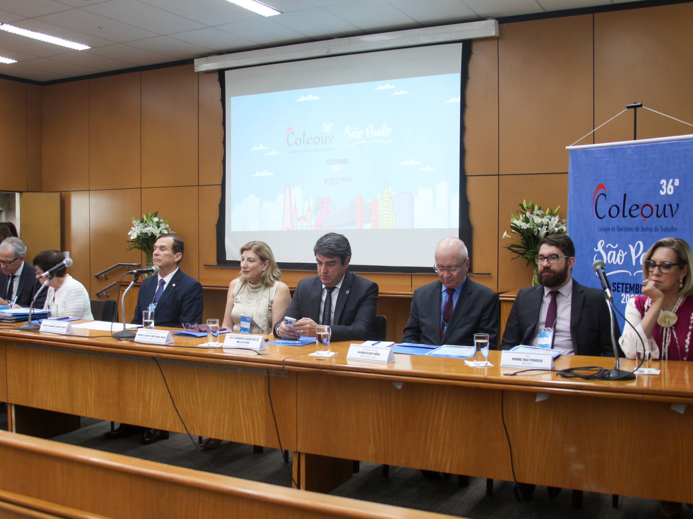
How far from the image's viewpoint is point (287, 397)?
2.43 metres

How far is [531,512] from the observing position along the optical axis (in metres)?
2.62

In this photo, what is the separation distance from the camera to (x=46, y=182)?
7.92 m

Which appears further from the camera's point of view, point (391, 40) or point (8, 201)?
point (8, 201)

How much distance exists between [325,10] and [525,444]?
171 inches

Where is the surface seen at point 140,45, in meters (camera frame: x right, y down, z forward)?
(-2.24, -2.33, 6.25)

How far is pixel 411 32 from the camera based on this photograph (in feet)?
17.8

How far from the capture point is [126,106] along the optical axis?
7178mm

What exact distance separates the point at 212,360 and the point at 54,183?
255 inches

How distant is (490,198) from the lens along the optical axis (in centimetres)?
529

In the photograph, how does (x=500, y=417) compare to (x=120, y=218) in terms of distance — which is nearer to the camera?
(x=500, y=417)

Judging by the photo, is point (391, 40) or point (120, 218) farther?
point (120, 218)

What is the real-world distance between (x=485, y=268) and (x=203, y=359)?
11.2 feet

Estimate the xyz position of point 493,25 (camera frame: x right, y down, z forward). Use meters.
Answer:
(1.33, -2.11, 5.10)

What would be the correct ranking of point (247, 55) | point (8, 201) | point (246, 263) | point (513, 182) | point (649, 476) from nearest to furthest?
point (649, 476)
point (246, 263)
point (513, 182)
point (247, 55)
point (8, 201)

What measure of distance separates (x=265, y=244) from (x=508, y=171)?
2.64 meters

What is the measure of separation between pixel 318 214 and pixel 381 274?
3.07ft

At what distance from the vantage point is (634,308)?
2.63 m

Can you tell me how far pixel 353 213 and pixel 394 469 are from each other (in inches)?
124

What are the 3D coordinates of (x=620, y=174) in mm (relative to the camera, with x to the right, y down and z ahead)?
(1890, -588, 3888)

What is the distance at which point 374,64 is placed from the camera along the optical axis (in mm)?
5695

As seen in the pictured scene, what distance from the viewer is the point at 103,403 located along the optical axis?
2.97 metres

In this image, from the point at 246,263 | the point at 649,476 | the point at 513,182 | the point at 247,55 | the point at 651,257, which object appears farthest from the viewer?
the point at 247,55
